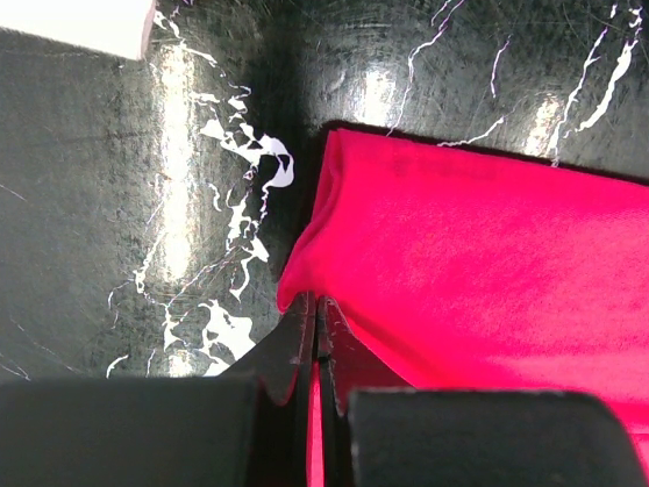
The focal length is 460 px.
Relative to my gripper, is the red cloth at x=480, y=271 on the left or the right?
Right.
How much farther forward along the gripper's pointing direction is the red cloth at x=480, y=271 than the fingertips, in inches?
0.7 inches.
